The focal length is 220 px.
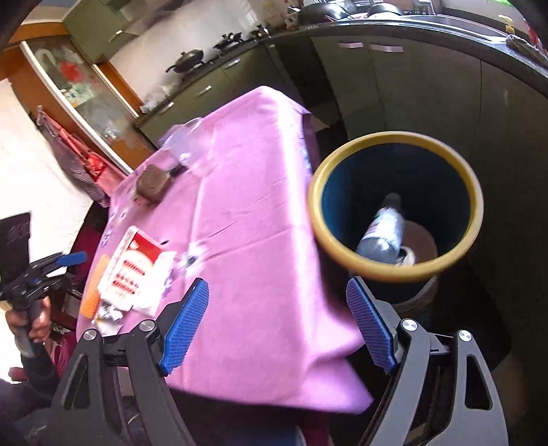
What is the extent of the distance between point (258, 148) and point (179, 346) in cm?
29.8

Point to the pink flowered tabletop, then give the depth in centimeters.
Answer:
(248, 240), 22.3 centimeters

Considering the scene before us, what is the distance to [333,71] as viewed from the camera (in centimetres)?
77.4

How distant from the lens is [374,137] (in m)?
0.29

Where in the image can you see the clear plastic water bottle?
[382, 233]

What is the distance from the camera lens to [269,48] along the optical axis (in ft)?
4.18

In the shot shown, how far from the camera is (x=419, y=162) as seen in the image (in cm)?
26.3

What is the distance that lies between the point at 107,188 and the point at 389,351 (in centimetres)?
166.5

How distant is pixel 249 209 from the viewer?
25.0 centimetres

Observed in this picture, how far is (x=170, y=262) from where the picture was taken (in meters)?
0.26

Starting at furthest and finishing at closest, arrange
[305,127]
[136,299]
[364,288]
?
[305,127]
[136,299]
[364,288]

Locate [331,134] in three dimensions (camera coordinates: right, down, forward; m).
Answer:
(0.383, -0.586, 1.325)

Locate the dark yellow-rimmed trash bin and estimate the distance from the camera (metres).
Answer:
[396,202], 0.308 metres

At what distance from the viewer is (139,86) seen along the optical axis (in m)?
1.59

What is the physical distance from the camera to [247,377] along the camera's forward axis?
0.14 metres

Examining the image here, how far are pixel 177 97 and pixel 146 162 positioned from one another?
1.30 metres

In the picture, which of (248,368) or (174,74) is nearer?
(248,368)

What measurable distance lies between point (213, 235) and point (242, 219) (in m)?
0.04

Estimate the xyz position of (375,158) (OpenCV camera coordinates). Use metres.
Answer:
(0.160, -0.101, 0.306)

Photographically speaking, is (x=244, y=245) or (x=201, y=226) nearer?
(x=244, y=245)
